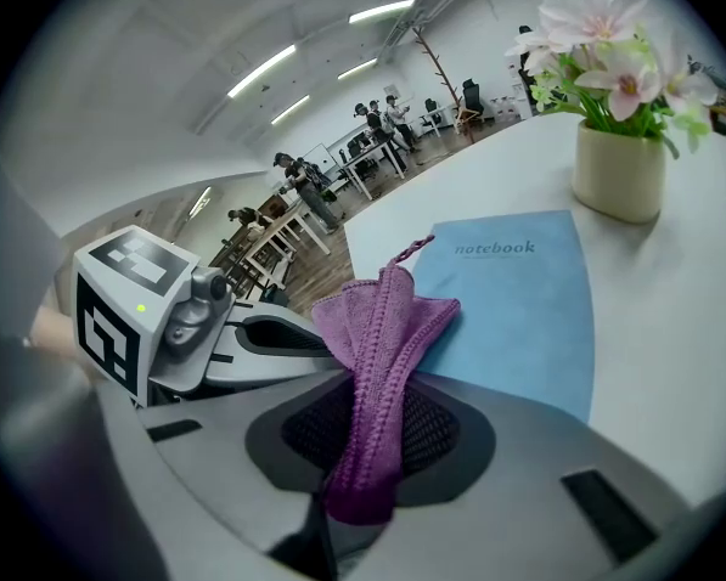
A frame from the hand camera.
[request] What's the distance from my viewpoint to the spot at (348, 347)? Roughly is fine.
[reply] Somewhere near 0.12 metres.
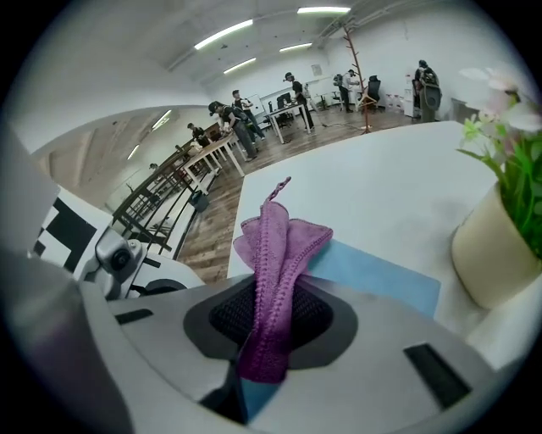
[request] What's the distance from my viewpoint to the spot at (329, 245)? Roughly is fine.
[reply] Somewhere near 0.13 metres.
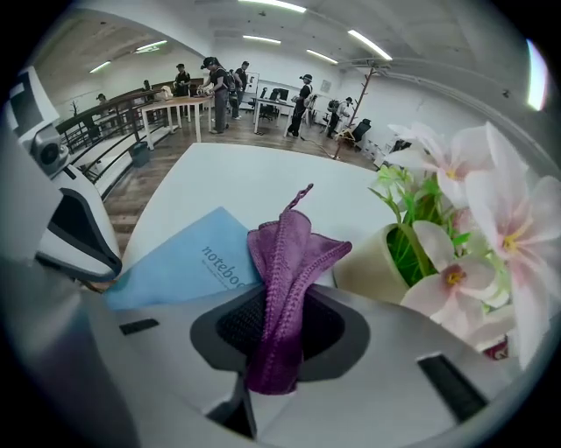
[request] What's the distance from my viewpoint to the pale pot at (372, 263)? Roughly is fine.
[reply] Somewhere near 0.11 metres.
